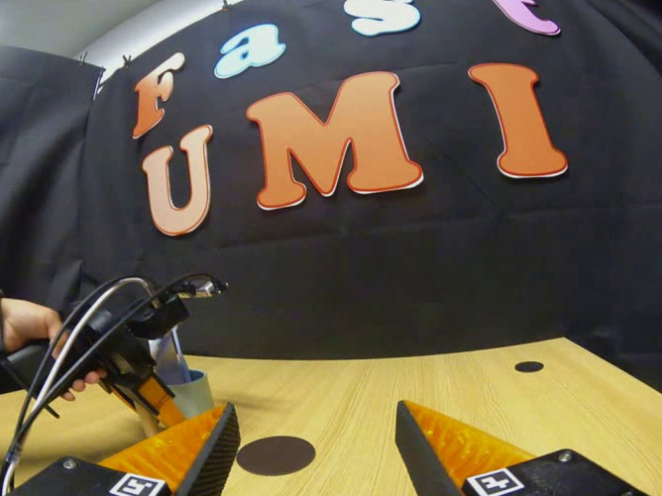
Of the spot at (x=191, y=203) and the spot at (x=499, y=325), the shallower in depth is the spot at (x=499, y=325).
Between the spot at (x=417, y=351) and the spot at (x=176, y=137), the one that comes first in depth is the spot at (x=417, y=351).
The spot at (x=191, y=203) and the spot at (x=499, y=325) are 80.8 cm apart.
